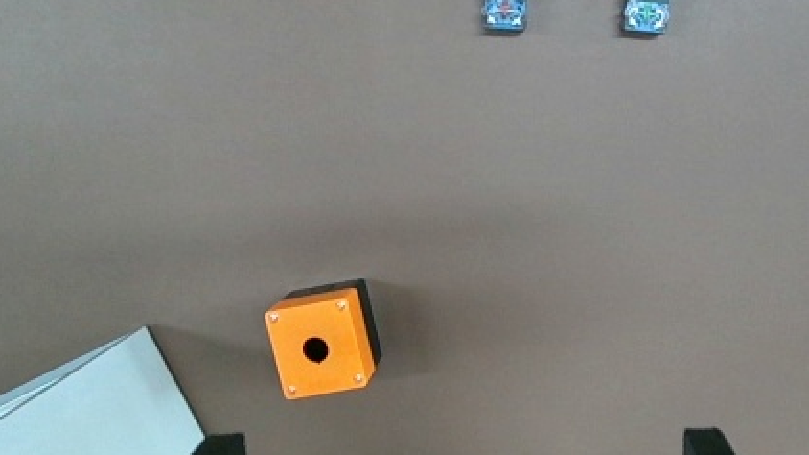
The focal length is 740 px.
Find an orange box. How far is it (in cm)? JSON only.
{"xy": [321, 329], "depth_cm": 61.1}
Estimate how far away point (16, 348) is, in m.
0.692
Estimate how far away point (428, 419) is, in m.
0.683
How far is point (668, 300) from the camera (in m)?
0.656
